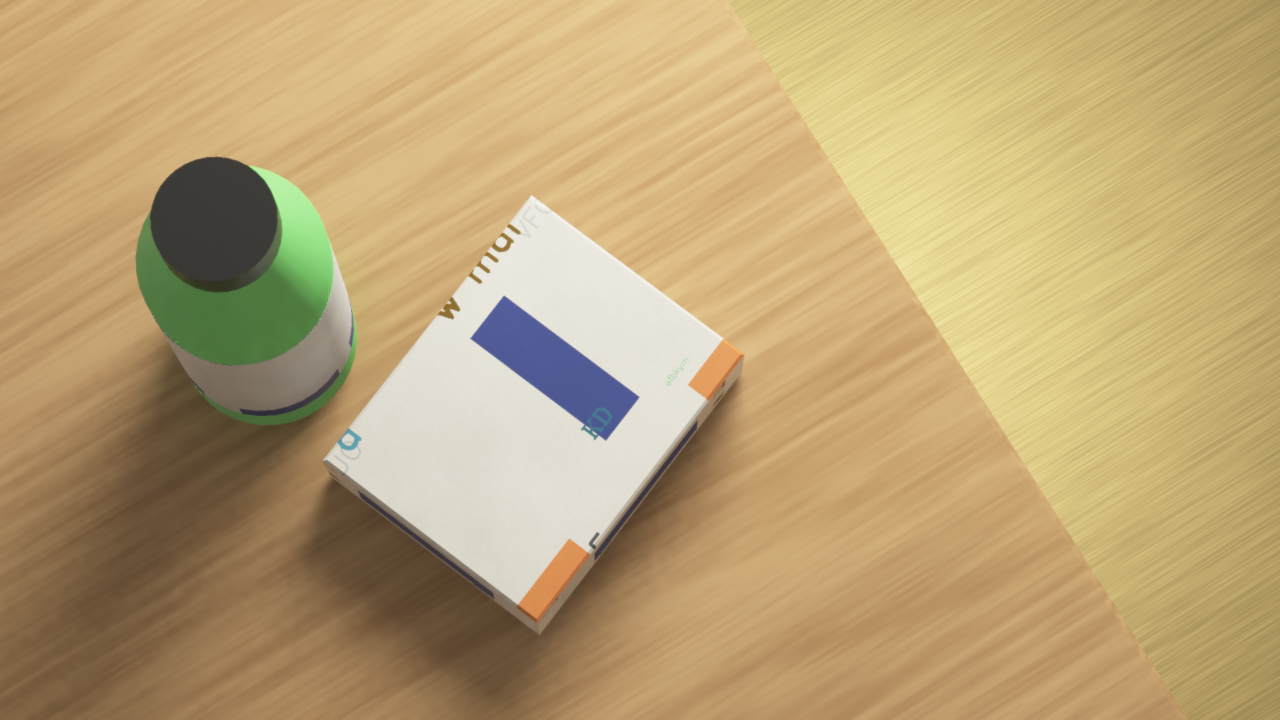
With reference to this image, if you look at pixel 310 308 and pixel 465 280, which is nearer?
pixel 310 308

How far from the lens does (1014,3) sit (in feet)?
6.29

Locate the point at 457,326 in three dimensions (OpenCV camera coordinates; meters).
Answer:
(-0.048, -0.009, 1.057)

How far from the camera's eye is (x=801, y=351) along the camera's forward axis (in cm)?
108.3

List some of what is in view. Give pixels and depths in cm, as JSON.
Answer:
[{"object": "bottle", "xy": [247, 290], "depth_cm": 95.6}]

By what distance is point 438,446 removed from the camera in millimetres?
1051

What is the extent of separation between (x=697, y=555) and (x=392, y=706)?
0.298 feet

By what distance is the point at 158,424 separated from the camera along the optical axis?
1079 millimetres

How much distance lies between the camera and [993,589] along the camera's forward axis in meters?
1.07

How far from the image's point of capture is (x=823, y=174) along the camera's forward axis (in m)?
1.09

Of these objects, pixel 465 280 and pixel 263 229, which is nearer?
pixel 263 229

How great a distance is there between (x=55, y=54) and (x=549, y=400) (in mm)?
172

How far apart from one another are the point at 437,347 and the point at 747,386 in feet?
0.29

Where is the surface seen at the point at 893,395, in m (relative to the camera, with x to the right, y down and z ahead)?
(0.069, 0.010, 1.081)

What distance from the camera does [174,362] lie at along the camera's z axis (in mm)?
1082

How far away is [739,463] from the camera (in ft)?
3.54

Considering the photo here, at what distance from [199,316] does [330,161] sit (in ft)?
0.45

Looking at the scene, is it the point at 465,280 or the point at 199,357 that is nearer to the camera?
the point at 199,357
